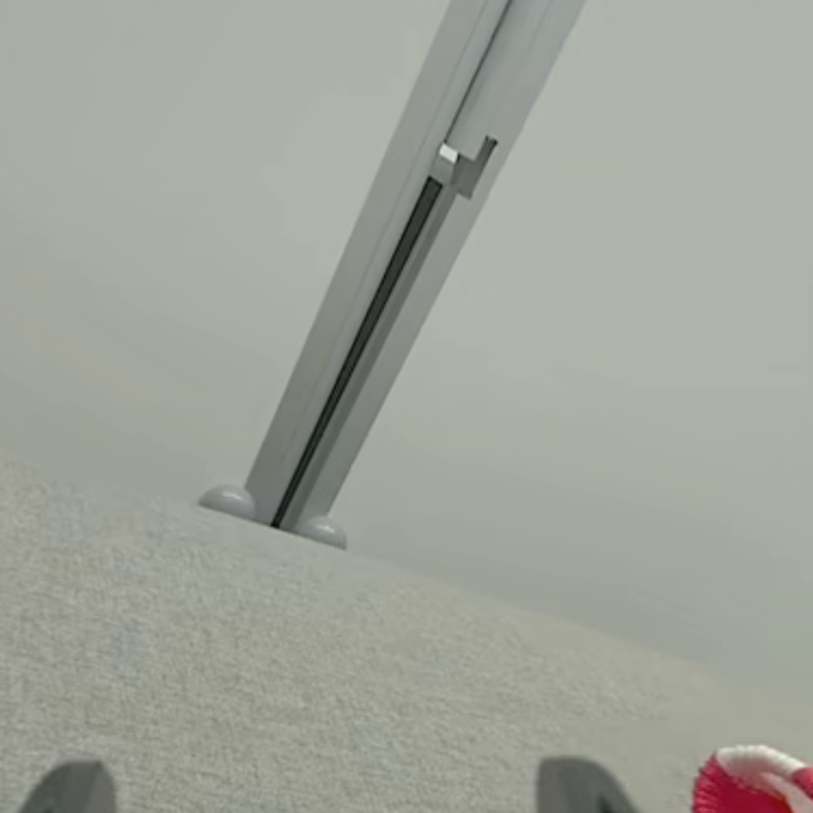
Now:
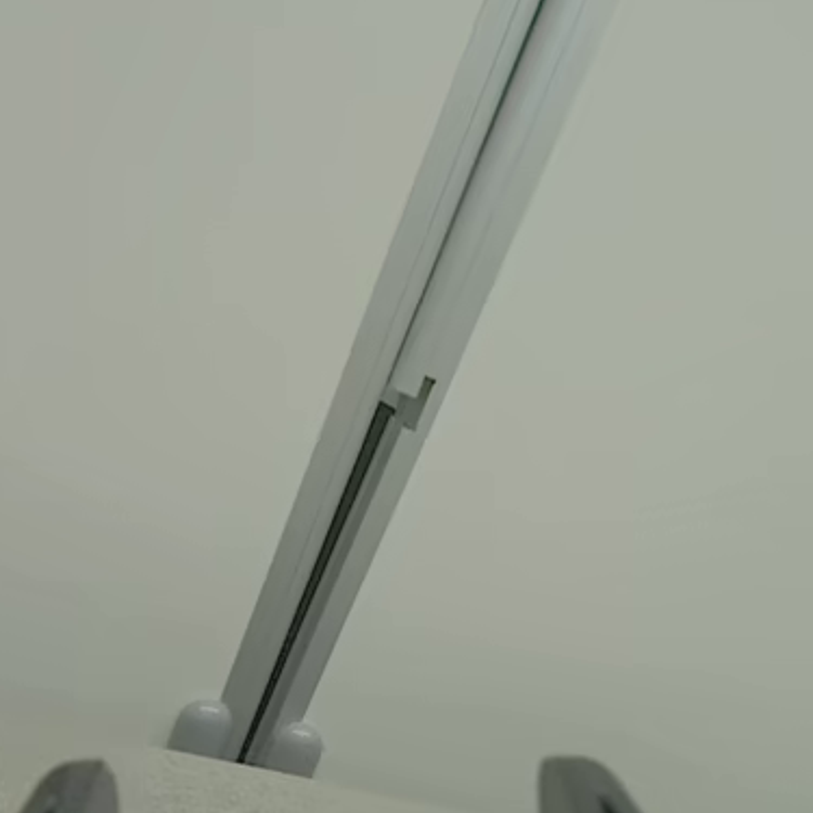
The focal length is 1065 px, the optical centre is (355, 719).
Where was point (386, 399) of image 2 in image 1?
[437, 173]
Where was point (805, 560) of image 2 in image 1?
out of view
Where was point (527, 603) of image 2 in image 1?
[572, 403]
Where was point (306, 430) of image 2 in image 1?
[352, 191]
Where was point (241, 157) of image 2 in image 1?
out of view
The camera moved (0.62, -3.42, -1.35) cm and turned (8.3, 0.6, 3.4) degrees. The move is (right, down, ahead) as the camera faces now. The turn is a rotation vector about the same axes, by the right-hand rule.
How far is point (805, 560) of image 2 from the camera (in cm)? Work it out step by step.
Match in image 1: out of view, so can't triangulate
Estimated depth ≈ 81.2 cm
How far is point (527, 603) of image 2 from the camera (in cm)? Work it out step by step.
Match in image 1: (572, 403)
Lens distortion: small
Without the rotation = (572, 403) rotated by (-8.3, -0.6, -3.4) degrees = (540, 554)
Shift in y = 554 − 603 = -49 px
Pixels from centre = 554 − 719 = -165 px
Depth = (focal length × move down − pixels from centre × move ahead) ÷ shift = (1065 × (-3.42) − (-165) × (-1.35)) ÷ (-49) = (-3642.3 − 222.75) ÷ (-49) = -3865.05 ÷ (-49) = 78.9 cm
